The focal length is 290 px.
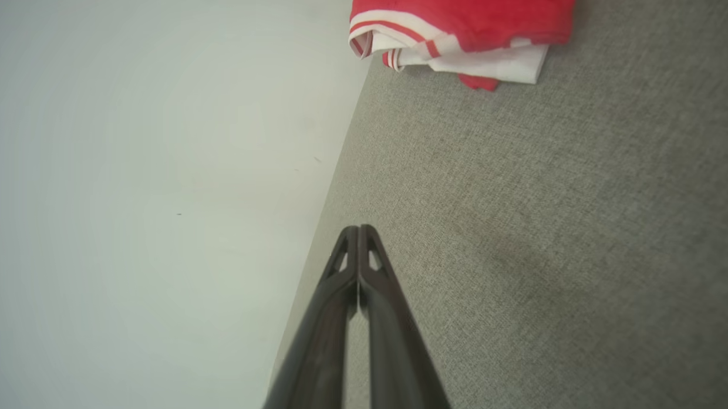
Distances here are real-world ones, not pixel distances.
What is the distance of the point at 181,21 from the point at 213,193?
27.4 cm

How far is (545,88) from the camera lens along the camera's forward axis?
135mm

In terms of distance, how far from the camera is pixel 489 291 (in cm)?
13.3

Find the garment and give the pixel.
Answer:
[463,22]

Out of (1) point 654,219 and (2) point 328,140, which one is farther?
(2) point 328,140

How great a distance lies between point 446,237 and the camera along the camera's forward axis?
16.8 centimetres

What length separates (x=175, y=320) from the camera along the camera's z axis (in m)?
0.634

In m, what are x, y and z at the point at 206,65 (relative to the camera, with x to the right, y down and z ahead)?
(-0.246, -0.217, 0.466)

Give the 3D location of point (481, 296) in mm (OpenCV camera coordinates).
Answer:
(57, 45, 136)

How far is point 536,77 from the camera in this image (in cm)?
14.2

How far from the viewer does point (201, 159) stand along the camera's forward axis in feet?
1.707

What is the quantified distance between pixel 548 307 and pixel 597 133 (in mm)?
70

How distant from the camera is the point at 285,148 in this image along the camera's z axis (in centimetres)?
54.9

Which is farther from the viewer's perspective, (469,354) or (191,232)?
(191,232)

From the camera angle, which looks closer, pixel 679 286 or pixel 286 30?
pixel 679 286

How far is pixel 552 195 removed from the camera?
0.119 meters

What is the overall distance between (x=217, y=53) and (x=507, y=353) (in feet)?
1.774

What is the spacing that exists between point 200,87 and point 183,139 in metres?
0.093
